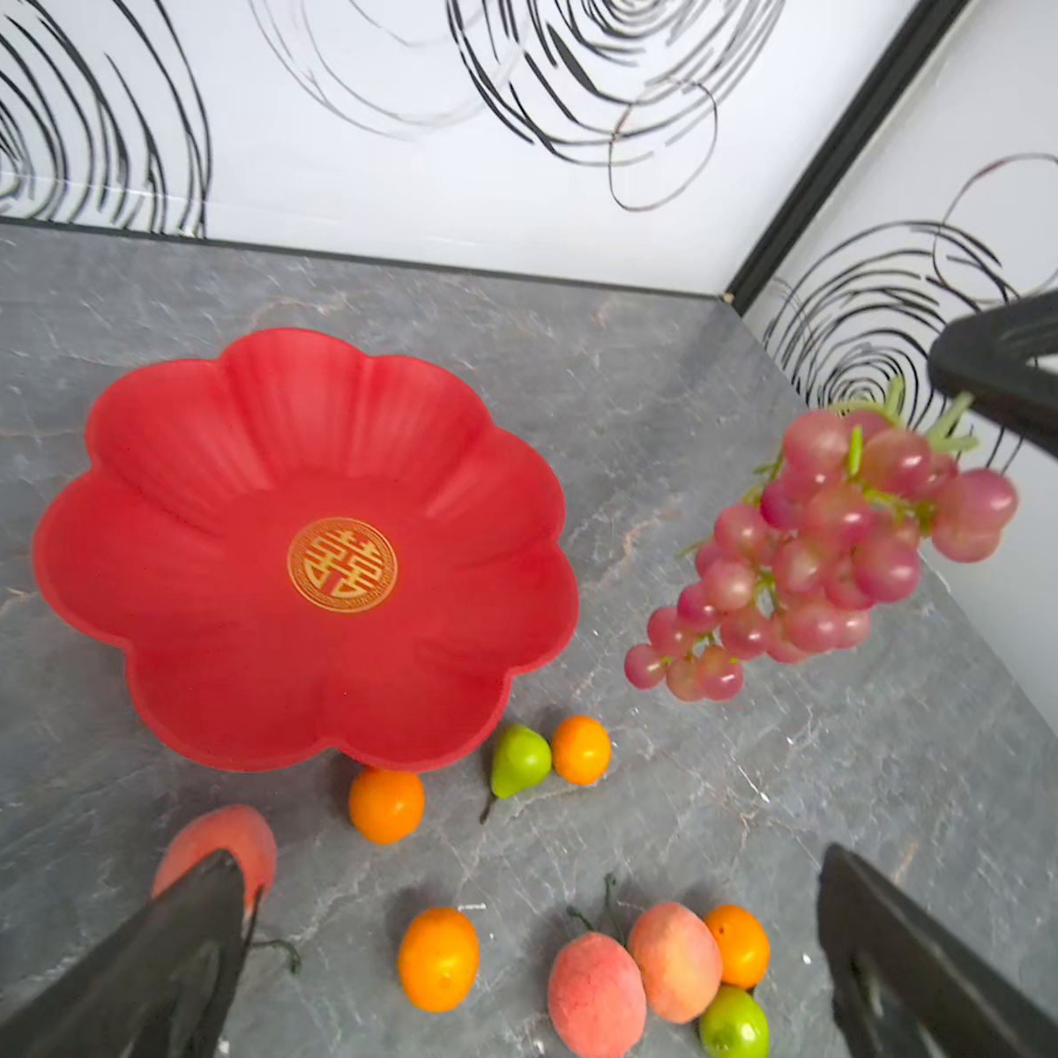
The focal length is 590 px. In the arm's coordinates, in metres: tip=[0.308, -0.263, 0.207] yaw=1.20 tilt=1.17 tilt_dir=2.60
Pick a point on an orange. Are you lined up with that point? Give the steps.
Orange: at (442, 942)
Where the gripper would land if lowered vertically: (340, 980)
Offset right in the image: about 0.034 m
Offset up in the image: about 0.010 m
Image right, in the arm's axes = (cos(yaw), sin(yaw)) = (cos(1.20), sin(1.20)) = (0.362, 0.932)
Image up, in the arm's axes = (-sin(yaw), cos(yaw)) = (-0.932, 0.362)
Move = offset right * image right + offset up * image up = 0.034 * (0.362, 0.932) + 0.010 * (-0.932, 0.362) = (0.003, 0.035) m
New position = tip + move = (0.308, -0.263) + (0.003, 0.035) = (0.311, -0.228) m
Length of the move = sqrt(0.003^2 + 0.035^2) = 0.035 m
Lined up (within 0.02 m)? 0.035 >= 0.02, so no
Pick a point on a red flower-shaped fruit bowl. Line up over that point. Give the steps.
Red flower-shaped fruit bowl: at (301, 538)
Where the gripper would land if lowered vertically: (340, 980)
Offset right in the image: about -0.059 m
Offset up in the image: about 0.193 m
Image right, in the arm's axes = (cos(yaw), sin(yaw)) = (cos(1.20), sin(1.20)) = (0.362, 0.932)
Image up, in the arm's axes = (-sin(yaw), cos(yaw)) = (-0.932, 0.362)
Move = offset right * image right + offset up * image up = -0.059 * (0.362, 0.932) + 0.193 * (-0.932, 0.362) = (-0.201, 0.015) m
New position = tip + move = (0.308, -0.263) + (-0.201, 0.015) = (0.107, -0.248) m
Length of the move = sqrt((-0.201)^2 + 0.015^2) = 0.202 m
Lined up already (within 0.02 m)? 0.202 >= 0.02, so no
